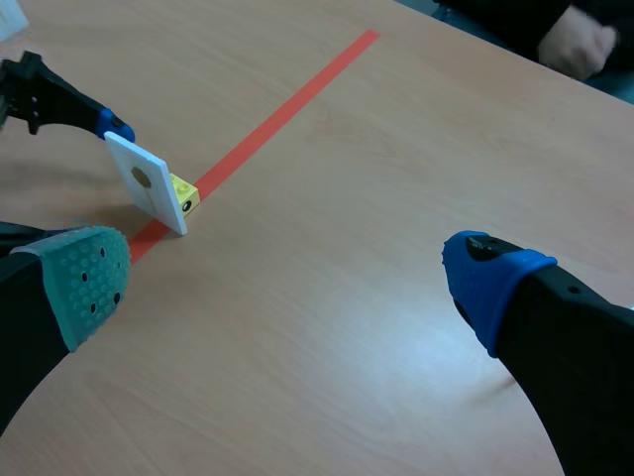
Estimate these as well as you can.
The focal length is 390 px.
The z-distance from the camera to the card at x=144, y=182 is 31 cm.
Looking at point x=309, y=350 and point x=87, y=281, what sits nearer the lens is point x=87, y=281.
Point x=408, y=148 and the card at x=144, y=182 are 27 cm apart.
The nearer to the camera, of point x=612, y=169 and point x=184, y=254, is point x=184, y=254.
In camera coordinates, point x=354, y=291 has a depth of 34 cm.
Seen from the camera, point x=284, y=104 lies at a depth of 44 cm.
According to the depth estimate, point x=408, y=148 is 43 cm from the camera.
